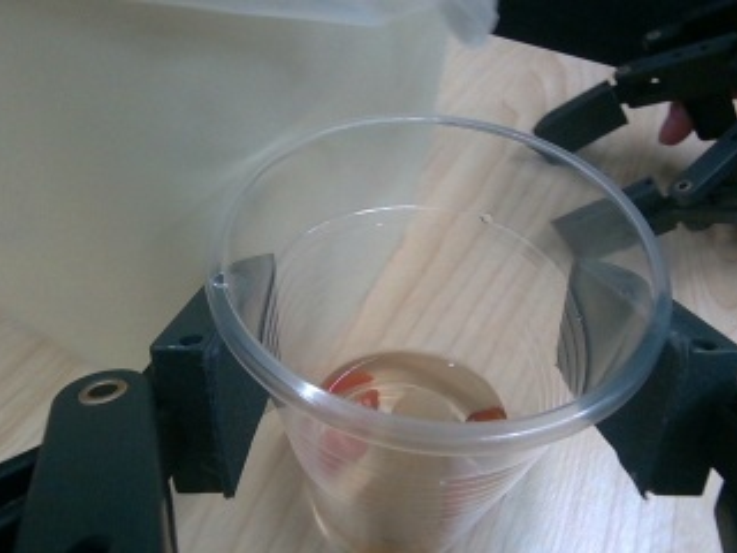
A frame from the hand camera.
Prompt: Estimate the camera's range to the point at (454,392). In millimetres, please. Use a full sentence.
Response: The point at (454,392) lies at roughly 164 mm from the camera.

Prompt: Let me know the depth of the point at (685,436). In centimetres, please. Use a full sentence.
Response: Measured from the camera, the point at (685,436) is 7.4 cm away.

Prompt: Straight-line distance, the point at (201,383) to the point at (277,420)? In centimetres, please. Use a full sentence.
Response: distance from the point at (201,383) to the point at (277,420) is roughly 9.1 cm

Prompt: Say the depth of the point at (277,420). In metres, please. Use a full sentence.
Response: The z-distance from the camera to the point at (277,420) is 0.158 m.

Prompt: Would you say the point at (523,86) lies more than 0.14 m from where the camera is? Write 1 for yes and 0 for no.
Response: 1

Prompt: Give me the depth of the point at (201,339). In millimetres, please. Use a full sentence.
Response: From the viewpoint of this photo, the point at (201,339) is 74 mm away.

